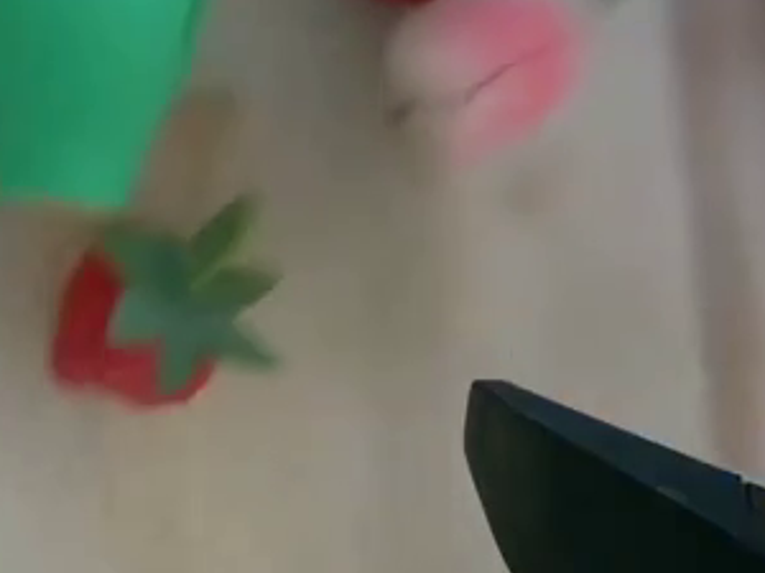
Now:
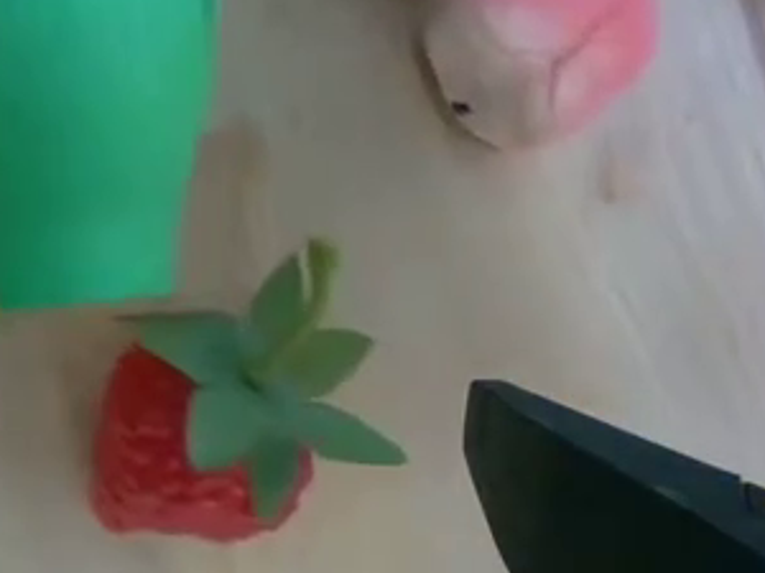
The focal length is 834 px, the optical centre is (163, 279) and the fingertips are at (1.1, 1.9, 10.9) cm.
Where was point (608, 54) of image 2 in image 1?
[514, 91]
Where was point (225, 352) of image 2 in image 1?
[164, 265]
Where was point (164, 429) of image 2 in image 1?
[102, 308]
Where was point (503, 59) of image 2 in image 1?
[429, 80]
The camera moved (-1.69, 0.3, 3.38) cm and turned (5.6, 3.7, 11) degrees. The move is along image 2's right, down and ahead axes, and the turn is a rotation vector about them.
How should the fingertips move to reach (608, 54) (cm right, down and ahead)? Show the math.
Same point in image 1: (514, 91)
Lens distortion: small
Corrected for the turn = (514, 91) rotated by (-5.6, -3.7, -11) degrees = (414, 123)
Parallax in x = 414 - 608 = -194 px
Pixels from centre = 414 - 163 = 251 px
Depth = (focal length * move right - pixels from centre * move ahead) / parallax = (834 * (-1.69) - 251 * 3.38) / (-194) = (-1409.46 - 848.38) / (-194) = -2257.84 / (-194) = 11.6 cm
Right of the camera = (x - centre x) * depth / focal length = (608 - 163) * 11.6 / 834 = 6.2 cm
Down from the camera = (y - centre y) * depth / focal length = (54 - 279) * 11.6 / 834 = -3.1 cm
Offset = (right, down, depth) - fingertips = (6.2, -3.1, 11.6) - (1.1, 1.9, 10.9) = (5.1, -5.0, 0.7) cm
Is that point where the fingertips would close? no
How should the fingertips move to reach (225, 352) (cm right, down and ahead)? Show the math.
Same point in image 1: (164, 265)
Lens distortion: small
Corrected for the turn = (164, 265) rotated by (-5.6, -3.7, -11) degrees = (115, 351)
Parallax in x = 115 - 225 = -110 px
Pixels from centre = 115 - 163 = -48 px
Depth = (focal length * move right - pixels from centre * move ahead) / parallax = (834 * (-1.69) - (-48) * 3.38) / (-110) = (-1409.46 - (-162.24)) / (-110) = -1247.22 / (-110) = 11.3 cm
Right of the camera = (x - centre x) * depth / focal length = (225 - 163) * 11.3 / 834 = 0.8 cm
Down from the camera = (y - centre y) * depth / focal length = (352 - 279) * 11.3 / 834 = 1.0 cm
Offset = (right, down, depth) - fingertips = (0.8, 1.0, 11.3) - (1.1, 1.9, 10.9) = (-0.3, -0.9, 0.4) cm
Is that point where the fingertips would close? maybe
